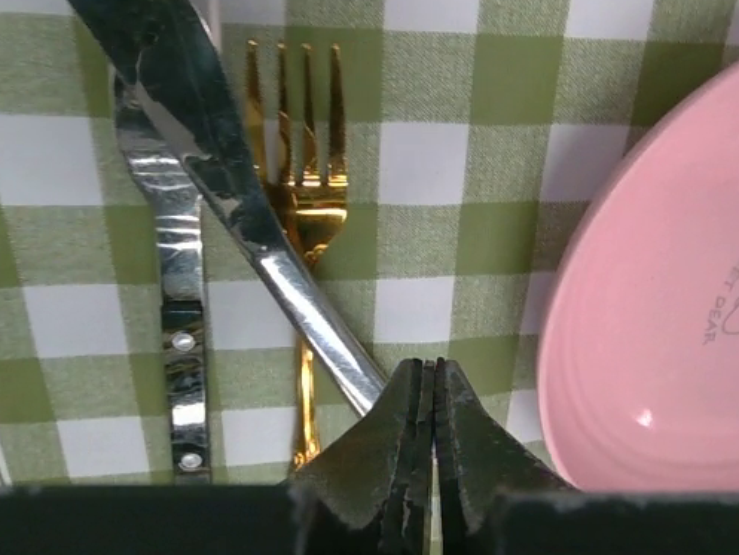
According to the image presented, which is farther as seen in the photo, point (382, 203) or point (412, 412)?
point (382, 203)

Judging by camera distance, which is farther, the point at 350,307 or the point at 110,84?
the point at 350,307

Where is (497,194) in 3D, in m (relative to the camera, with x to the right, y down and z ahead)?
(0.039, -0.025, 0.196)

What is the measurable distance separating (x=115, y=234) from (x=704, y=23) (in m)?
0.178

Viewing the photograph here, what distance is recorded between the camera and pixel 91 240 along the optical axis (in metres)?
0.189

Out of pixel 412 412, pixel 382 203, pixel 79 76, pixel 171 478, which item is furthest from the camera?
pixel 171 478

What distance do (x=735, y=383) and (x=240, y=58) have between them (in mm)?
212

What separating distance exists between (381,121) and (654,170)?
0.080 m

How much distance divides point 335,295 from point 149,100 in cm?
7.9

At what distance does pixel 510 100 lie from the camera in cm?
18.3

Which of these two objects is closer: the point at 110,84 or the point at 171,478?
the point at 110,84

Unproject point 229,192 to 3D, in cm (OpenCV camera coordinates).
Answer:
(-3.4, -2.1, 16.8)

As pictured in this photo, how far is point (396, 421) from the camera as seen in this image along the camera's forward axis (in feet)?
0.329

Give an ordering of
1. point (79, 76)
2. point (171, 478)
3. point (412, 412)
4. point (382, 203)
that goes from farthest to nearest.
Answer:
1. point (171, 478)
2. point (382, 203)
3. point (79, 76)
4. point (412, 412)

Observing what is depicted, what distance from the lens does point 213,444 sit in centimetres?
22.6

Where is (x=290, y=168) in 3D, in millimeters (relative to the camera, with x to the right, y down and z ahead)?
(-21, -30, 183)

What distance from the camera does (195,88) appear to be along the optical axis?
0.502 ft

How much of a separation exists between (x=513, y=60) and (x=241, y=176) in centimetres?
8.1

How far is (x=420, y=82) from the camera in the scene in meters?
0.178

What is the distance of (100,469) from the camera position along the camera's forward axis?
0.225m

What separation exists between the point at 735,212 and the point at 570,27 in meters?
0.085

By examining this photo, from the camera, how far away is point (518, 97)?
18.3 centimetres

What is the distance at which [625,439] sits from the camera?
0.786 ft
